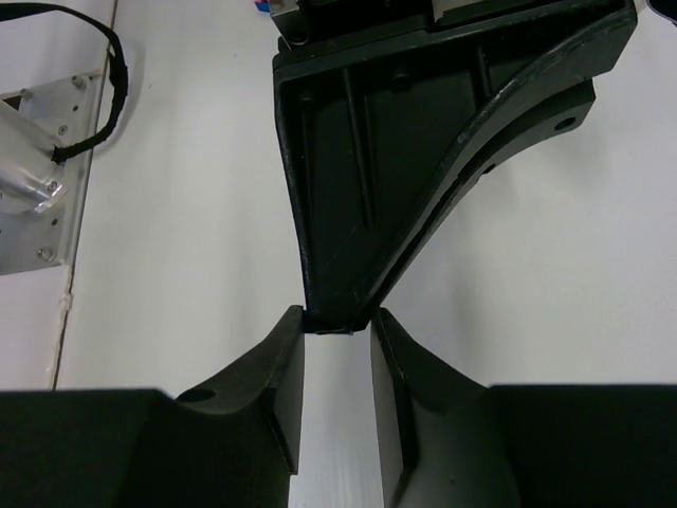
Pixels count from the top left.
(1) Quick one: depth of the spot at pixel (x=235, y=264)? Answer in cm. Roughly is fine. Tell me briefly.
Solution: That's 31 cm.
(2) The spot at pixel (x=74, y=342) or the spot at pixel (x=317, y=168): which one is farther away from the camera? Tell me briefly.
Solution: The spot at pixel (x=74, y=342), by depth.
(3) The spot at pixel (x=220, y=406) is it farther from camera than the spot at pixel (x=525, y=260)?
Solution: No
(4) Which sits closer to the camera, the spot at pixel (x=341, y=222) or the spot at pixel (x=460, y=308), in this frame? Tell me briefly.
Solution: The spot at pixel (x=341, y=222).
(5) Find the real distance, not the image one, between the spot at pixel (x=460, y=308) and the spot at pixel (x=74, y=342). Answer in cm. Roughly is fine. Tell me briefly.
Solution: ~29 cm
